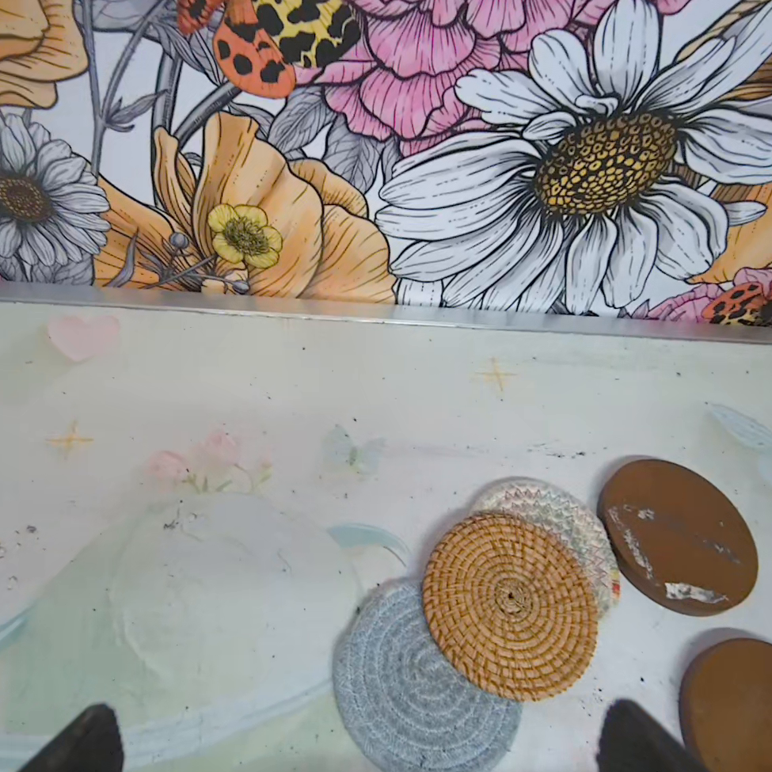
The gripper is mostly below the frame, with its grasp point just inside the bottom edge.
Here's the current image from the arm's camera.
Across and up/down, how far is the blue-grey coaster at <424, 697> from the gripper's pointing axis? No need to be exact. Right 4 cm / down 17 cm.
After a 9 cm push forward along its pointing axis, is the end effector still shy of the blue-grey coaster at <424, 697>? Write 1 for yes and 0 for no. 1
